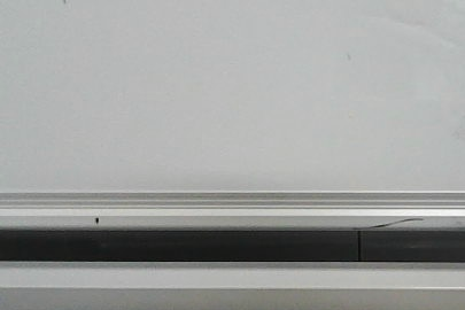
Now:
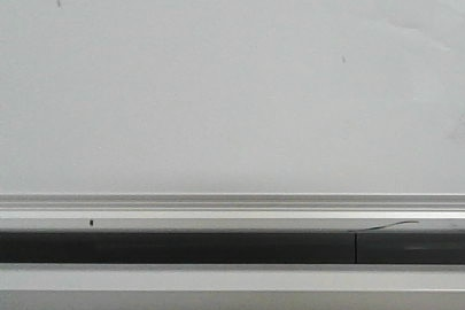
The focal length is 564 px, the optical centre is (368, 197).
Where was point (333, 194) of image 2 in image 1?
[337, 192]
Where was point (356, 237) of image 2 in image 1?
[360, 235]
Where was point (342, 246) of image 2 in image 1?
[346, 244]
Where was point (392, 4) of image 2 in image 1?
[396, 0]
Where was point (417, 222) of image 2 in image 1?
[421, 219]
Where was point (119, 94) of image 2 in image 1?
[124, 92]
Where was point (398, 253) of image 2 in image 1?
[403, 251]
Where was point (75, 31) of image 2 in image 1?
[79, 29]
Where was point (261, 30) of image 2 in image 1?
[265, 27]
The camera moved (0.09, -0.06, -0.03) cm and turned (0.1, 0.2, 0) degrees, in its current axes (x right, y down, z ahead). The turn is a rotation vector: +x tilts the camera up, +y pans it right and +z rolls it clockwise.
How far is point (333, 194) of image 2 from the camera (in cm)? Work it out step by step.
Match in image 1: (337, 192)
Lens distortion: small
With the camera's turn undone = (337, 192) rotated by (-0.1, -0.2, 0) degrees = (335, 193)
Shift in x = 335 - 333 = 2 px, too small to triangulate
Depth ≈ 25.5 cm
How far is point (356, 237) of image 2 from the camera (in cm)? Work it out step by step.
Match in image 1: (360, 235)
Lens distortion: small
With the camera's turn undone = (360, 235) rotated by (-0.1, -0.2, 0) degrees = (358, 236)
Shift in x = 358 - 356 = 2 px, too small to triangulate
Depth ≈ 26.9 cm
